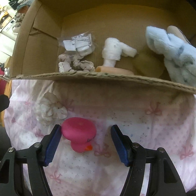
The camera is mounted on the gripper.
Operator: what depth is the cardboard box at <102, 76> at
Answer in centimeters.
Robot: roughly 5.1 cm
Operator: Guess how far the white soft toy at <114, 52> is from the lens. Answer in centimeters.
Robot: roughly 10.9 cm
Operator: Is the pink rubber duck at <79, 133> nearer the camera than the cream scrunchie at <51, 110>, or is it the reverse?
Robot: the pink rubber duck
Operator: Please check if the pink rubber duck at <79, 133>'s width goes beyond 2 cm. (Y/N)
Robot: Y
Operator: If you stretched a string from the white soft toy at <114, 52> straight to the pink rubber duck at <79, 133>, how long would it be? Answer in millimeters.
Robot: roughly 110 mm
